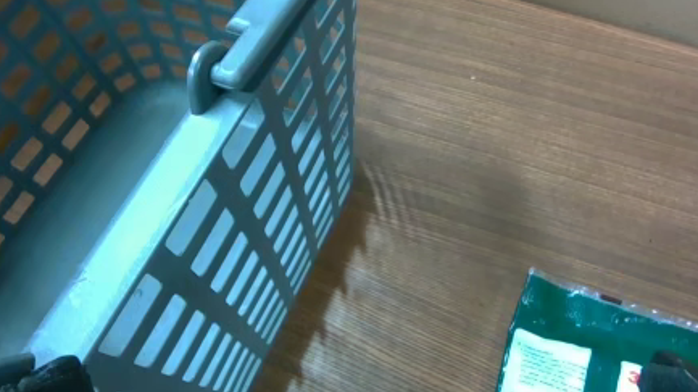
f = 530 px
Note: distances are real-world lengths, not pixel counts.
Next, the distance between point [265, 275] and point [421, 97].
0.262 m

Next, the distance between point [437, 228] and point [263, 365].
0.168 m

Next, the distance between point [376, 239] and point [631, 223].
0.200 m

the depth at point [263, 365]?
0.380 m

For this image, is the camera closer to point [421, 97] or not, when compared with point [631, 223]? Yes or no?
no

